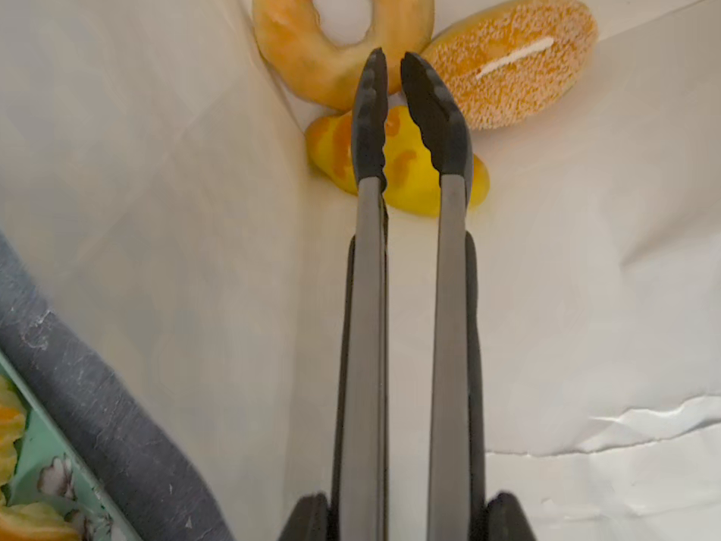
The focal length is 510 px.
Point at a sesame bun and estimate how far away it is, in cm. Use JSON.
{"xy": [507, 60], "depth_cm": 25.4}
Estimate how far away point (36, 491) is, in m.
0.35
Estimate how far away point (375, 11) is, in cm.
27.3
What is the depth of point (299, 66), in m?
0.28
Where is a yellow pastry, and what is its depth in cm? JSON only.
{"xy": [335, 136], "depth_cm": 27.9}
